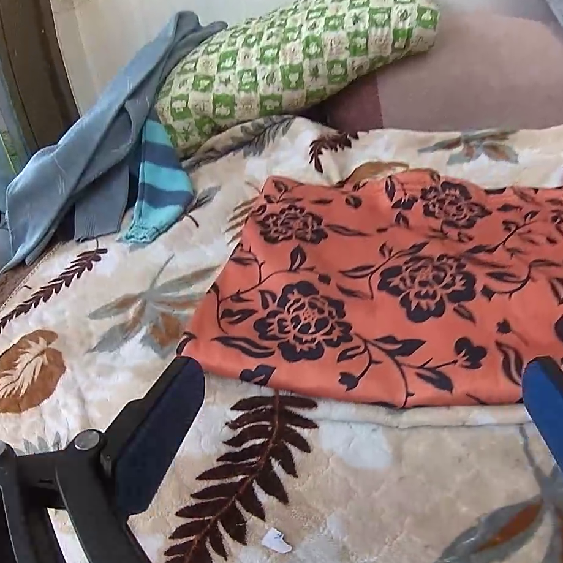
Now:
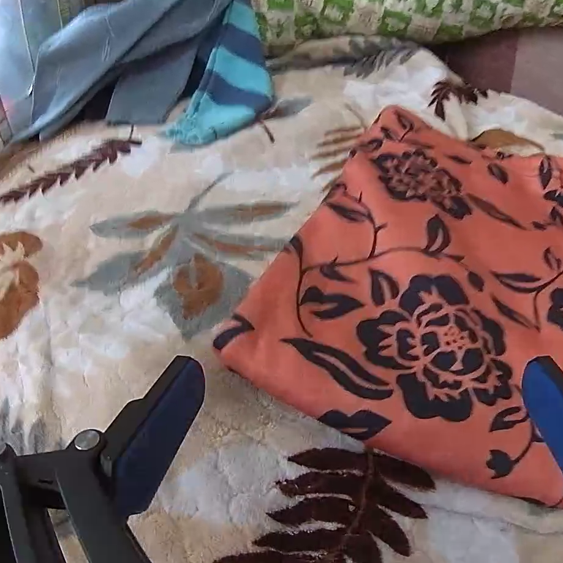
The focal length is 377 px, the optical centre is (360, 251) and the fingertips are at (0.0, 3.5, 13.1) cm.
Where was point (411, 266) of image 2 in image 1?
[281, 281]
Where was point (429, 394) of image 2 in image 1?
[297, 349]
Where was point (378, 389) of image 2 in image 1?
[267, 352]
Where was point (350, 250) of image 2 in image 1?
[247, 282]
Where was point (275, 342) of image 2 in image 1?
[208, 341]
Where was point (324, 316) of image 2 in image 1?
[234, 322]
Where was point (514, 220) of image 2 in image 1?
[360, 232]
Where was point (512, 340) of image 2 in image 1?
[351, 307]
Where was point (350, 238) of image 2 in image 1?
[246, 276]
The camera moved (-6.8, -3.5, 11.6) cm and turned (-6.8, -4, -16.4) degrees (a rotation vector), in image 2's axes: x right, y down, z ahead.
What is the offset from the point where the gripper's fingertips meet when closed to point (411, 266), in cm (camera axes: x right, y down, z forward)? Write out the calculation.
In image 1: (281, 281)
Lens distortion: small
With the camera's turn undone = (281, 281) rotated by (6.8, 4, 16.4) degrees = (309, 217)
Parallax in x = 309 - 411 = -102 px
Pixels from centre = 309 - 360 = -51 px
Depth = (focal length * move right - pixels from centre * move ahead) / parallax = (377 * (-6.8) - (-51) * 11.6) / (-102) = (-2563.6 - (-591.6)) / (-102) = -1972 / (-102) = 19.3 cm
Right of the camera = (x - centre x) * depth / focal length = (411 - 360) * 19.3 / 377 = 2.6 cm
Down from the camera = (y - centre y) * depth / focal length = (266 - 251) * 19.3 / 377 = 0.8 cm
From the fingertips = (right, down, depth) - fingertips = (2.6, 0.8, 19.3) - (0.0, 3.5, 13.1) = (2.6, -2.7, 6.2) cm
Between the fingers? no
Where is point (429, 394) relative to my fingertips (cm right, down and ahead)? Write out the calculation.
In image 1: (297, 349)
Lens distortion: small
With the camera's turn undone = (297, 349) rotated by (6.8, 4, 16.4) degrees = (306, 285)
Parallax in x = 306 - 429 = -123 px
Pixels from centre = 306 - 360 = -54 px
Depth = (focal length * move right - pixels from centre * move ahead) / parallax = (377 * (-6.8) - (-54) * 11.6) / (-123) = (-2563.6 - (-626.4)) / (-123) = -1937.2 / (-123) = 15.7 cm
Right of the camera ≈ 3.1 cm
Down from the camera ≈ 6.4 cm
From the fingertips = (right, down, depth) - fingertips = (3.1, 6.4, 15.7) - (0.0, 3.5, 13.1) = (3.1, 2.9, 2.6) cm
Between the fingers? no
